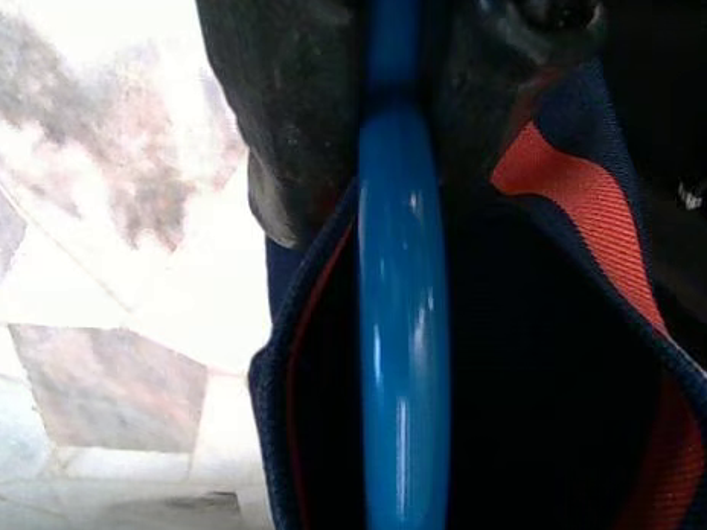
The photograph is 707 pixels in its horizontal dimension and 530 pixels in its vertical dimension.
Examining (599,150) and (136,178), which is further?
(136,178)

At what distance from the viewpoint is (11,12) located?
668mm

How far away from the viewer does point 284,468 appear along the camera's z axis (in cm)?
6.8

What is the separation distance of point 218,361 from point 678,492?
93.5 cm

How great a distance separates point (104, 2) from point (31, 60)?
113mm

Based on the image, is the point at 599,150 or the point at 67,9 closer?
the point at 599,150

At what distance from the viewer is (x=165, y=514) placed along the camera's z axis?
3.771ft

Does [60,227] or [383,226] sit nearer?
[383,226]

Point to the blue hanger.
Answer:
[398, 389]

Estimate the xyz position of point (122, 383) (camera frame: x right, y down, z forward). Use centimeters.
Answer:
(-36.7, 18.8, 96.7)

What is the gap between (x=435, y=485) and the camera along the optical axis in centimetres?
6.1

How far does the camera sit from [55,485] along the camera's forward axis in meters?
1.075

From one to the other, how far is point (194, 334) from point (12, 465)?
0.429 meters

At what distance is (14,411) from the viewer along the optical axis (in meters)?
0.977

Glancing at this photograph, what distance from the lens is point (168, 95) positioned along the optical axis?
73.4 cm

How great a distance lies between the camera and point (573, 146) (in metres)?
0.094

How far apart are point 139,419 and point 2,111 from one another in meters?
0.531

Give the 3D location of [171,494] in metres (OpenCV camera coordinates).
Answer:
(-0.336, 0.424, 1.121)
